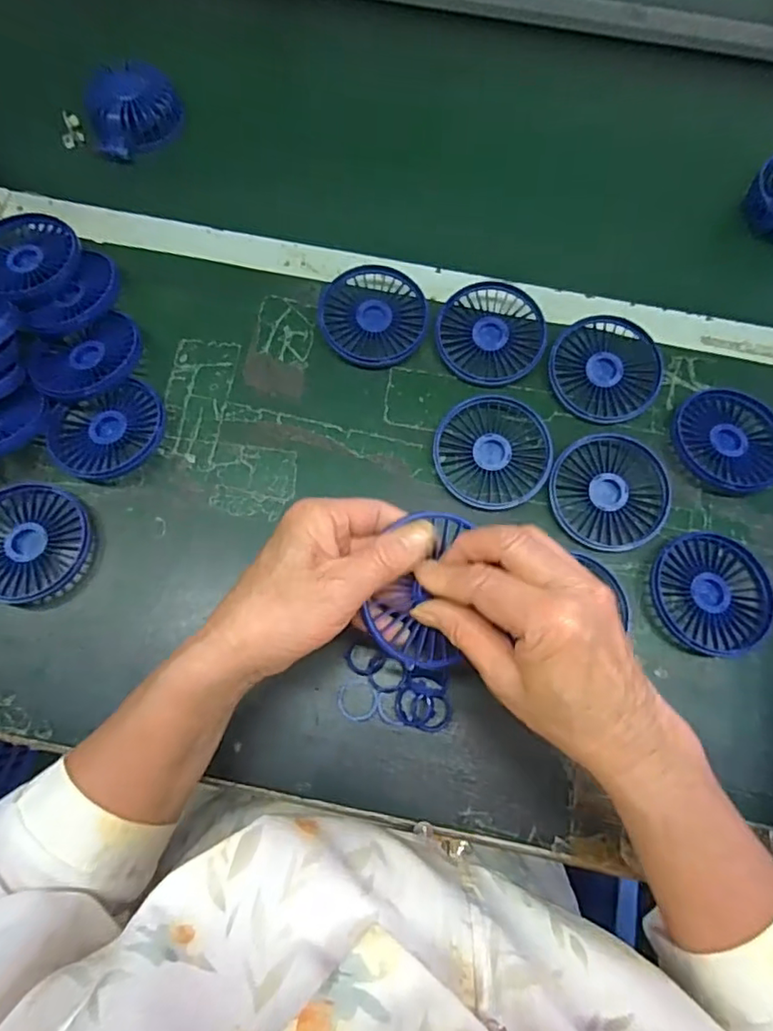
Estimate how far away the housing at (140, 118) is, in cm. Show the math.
Endpoints: (131, 62), (131, 162)
Physical size ≈ 9.7 cm
Size in the image = 162 − 62 = 100 px
Focal length ≈ 570 px
Depth = focal length × physical size ÷ size in the image = 570 × 9.7 ÷ 100 = 55.3 cm
